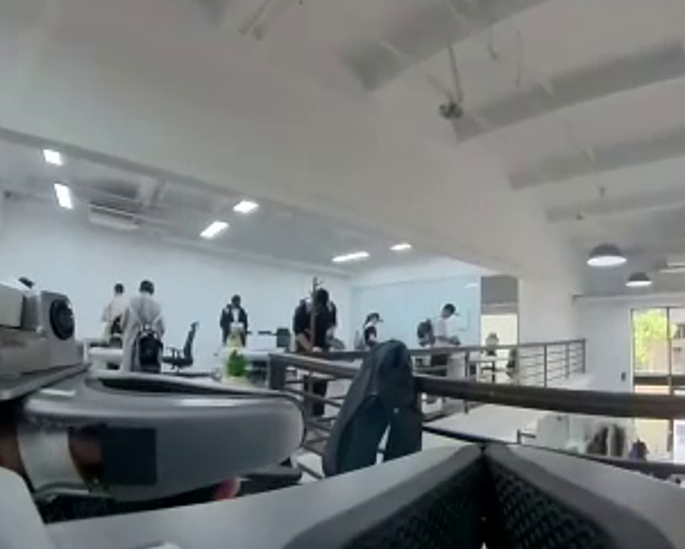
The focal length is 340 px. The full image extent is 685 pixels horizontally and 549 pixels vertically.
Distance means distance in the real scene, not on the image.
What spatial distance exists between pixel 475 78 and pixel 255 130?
1959 mm

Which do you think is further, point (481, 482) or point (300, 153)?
point (300, 153)

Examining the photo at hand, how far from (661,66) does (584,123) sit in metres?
1.09

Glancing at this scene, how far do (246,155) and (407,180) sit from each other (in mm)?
1588

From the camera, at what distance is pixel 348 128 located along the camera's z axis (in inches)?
123.13

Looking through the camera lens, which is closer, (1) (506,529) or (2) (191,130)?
(1) (506,529)

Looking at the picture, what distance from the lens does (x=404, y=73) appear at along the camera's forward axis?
273.5 cm

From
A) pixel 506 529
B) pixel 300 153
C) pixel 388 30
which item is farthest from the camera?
pixel 300 153

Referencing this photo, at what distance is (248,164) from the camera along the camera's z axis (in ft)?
8.92

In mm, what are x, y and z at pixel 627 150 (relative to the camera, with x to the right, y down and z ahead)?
(3202, -1540, 2915)

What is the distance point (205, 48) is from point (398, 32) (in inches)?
58.33

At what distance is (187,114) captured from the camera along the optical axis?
247.7 cm

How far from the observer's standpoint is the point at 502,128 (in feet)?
10.42

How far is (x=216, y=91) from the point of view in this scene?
8.436 ft

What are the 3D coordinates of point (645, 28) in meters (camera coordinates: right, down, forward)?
(2.110, -2.008, 1.572)

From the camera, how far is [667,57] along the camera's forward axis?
5.596ft

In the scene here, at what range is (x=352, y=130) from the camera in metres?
3.15

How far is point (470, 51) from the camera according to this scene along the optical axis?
2417mm

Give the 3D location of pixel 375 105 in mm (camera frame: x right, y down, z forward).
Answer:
(238, -1670, 3267)

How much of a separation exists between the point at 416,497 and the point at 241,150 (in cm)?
291.0

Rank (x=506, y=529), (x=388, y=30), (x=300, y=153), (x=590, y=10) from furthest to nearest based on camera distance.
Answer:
(x=300, y=153)
(x=388, y=30)
(x=590, y=10)
(x=506, y=529)

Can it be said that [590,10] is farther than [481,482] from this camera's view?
Yes

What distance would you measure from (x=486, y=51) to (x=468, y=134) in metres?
1.22
